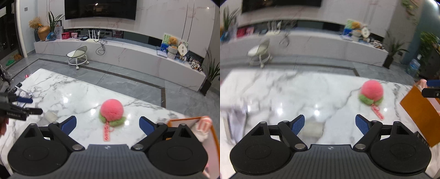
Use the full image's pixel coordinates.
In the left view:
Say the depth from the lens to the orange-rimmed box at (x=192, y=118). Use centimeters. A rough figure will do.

It's roughly 25 cm from the lens.

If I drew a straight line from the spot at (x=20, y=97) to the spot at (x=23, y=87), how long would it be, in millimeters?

376 mm

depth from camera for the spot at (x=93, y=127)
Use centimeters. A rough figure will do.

Maybe 35 cm.

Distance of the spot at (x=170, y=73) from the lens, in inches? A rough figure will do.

48 in, roughly.

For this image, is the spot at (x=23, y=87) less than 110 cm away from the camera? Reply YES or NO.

YES.

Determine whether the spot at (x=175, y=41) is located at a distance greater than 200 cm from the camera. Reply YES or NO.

NO.

